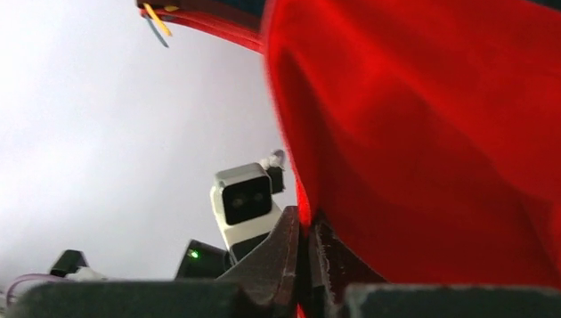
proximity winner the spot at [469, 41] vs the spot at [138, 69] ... the spot at [469, 41]
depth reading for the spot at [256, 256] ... 0.094 m
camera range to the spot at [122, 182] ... 0.800 m
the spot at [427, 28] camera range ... 0.149 m
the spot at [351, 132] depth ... 0.150 m
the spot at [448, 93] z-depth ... 0.154 m
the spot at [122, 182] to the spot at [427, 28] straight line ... 0.758 m
